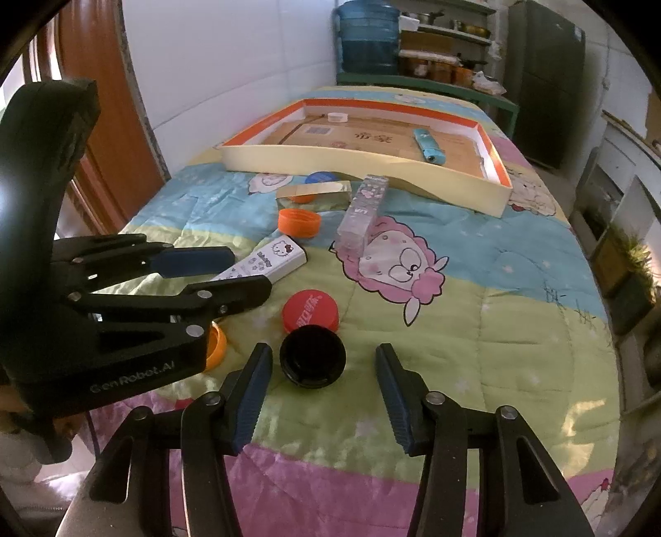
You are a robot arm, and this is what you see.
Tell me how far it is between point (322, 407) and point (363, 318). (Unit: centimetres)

5.3

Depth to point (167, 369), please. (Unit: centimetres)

6.9

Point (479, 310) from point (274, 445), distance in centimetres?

13.8

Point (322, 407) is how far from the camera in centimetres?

11.2

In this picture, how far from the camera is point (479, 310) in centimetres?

13.6

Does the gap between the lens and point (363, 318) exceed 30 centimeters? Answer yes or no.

no

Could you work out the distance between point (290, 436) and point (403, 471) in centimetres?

5.6

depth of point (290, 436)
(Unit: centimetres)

10.4

